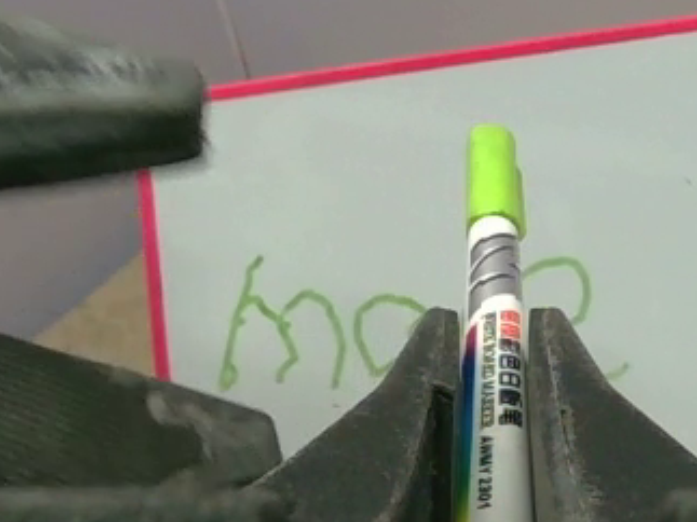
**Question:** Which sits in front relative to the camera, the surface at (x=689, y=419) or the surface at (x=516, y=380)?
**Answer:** surface at (x=516, y=380)

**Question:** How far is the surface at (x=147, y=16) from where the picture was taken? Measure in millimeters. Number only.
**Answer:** 833

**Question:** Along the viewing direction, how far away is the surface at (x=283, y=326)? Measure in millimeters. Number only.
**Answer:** 361

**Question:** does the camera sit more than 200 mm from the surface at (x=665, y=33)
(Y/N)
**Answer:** Y

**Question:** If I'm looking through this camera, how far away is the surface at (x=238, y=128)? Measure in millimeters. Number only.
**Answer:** 369

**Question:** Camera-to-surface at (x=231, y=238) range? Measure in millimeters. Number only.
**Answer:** 368

